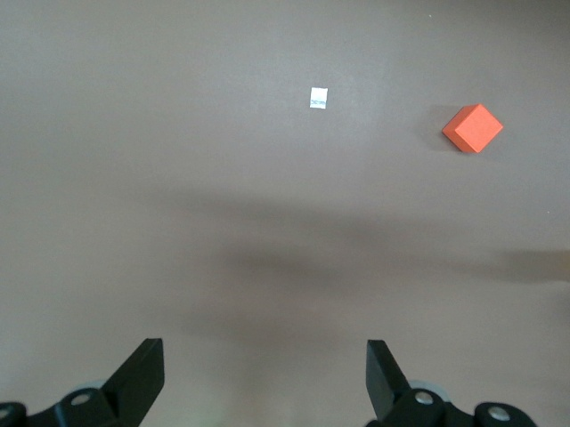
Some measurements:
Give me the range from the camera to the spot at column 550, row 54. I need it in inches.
Close to 19.6in.
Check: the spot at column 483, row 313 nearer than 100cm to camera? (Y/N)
Y
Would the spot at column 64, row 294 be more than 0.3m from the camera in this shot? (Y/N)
Y
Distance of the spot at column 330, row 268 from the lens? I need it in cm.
The spot at column 330, row 268 sits about 58.6cm away.
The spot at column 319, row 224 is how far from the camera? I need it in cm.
Roughly 56.9cm.
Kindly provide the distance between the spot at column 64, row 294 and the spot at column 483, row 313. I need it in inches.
That's roughly 29.2in.
